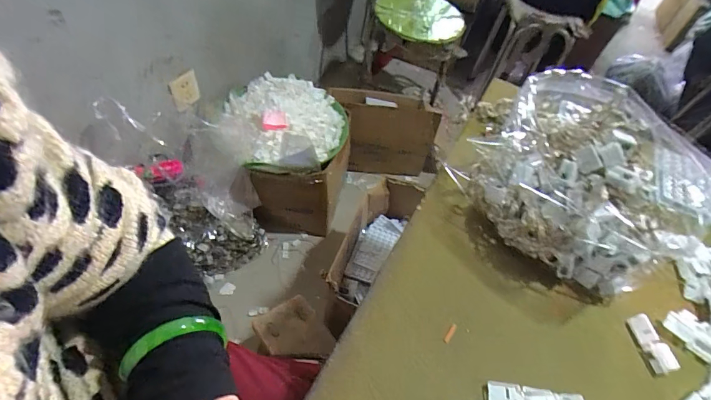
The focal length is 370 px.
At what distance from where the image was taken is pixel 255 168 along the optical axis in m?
0.966

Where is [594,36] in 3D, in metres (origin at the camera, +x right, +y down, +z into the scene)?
(1.262, -0.861, 1.957)

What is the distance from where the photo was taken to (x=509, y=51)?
1633mm

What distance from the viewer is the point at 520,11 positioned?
1.447m

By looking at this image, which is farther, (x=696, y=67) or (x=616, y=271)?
(x=696, y=67)

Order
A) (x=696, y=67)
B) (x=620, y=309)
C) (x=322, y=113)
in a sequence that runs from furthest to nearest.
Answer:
(x=696, y=67), (x=322, y=113), (x=620, y=309)

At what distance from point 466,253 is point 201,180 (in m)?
0.783

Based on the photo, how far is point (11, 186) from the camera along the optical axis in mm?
176

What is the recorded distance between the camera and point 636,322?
374mm

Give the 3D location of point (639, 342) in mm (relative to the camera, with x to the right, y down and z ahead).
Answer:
(292, 147, 366)

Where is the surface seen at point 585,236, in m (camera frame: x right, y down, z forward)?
(0.220, 0.036, 0.346)

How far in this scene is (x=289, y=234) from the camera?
123.7 cm

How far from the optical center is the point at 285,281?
1147 mm

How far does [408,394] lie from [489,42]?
1.770m

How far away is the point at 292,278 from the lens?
114.7 centimetres

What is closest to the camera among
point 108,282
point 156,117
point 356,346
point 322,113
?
point 108,282

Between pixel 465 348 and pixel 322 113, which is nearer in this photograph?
pixel 465 348

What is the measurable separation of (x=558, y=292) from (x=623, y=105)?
225mm

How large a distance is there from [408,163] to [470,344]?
111.0 cm

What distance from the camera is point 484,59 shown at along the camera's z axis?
5.748ft

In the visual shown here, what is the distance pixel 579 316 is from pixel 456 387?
166mm

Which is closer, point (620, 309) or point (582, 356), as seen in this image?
point (582, 356)

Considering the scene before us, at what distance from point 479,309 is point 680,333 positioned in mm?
215
